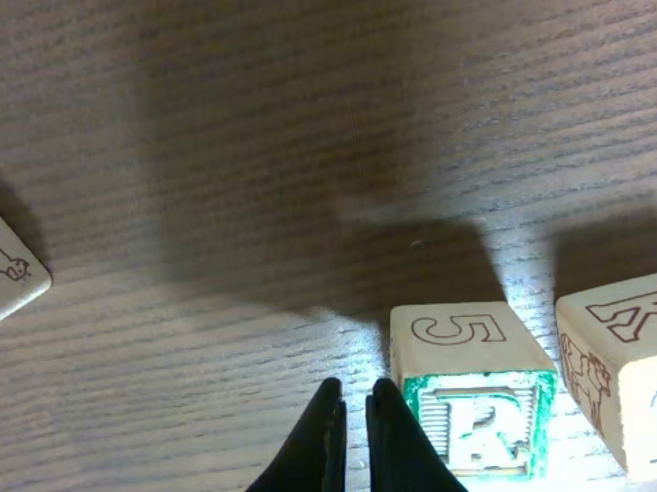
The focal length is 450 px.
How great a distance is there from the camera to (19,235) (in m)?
0.11

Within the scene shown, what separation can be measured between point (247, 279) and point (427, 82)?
63 millimetres

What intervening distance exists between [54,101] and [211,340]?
67mm

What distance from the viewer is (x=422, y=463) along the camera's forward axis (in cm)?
6.2

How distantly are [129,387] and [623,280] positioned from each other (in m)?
0.13

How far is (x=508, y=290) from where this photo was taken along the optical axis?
10.9 centimetres

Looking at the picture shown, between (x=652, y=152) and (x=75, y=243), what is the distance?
5.43 inches

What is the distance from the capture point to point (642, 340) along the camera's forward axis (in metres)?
0.08

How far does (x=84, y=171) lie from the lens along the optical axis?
0.11 m

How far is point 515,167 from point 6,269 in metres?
0.12

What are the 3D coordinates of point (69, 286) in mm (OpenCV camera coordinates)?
(-66, 10, 117)

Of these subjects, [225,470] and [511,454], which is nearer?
[511,454]

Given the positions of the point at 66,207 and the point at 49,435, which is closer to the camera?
the point at 66,207

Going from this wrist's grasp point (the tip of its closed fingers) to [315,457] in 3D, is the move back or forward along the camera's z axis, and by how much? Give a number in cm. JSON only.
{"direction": "back", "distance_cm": 3.0}

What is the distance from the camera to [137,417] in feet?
0.42

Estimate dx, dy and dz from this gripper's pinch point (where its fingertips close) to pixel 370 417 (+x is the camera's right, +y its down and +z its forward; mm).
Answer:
(4, 0, -7)

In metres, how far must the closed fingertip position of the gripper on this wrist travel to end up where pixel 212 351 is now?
0.04

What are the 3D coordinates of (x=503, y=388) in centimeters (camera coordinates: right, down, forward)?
(3.4, 2.8, 8.6)

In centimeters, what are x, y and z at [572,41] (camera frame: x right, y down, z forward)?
(5.2, -4.3, 9.0)

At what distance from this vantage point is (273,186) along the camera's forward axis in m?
0.10

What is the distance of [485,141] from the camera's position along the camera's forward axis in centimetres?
9.8

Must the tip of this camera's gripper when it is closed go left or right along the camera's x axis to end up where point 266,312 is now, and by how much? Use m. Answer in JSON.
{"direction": "left", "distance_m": 0.020}

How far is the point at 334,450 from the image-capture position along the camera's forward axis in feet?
0.27
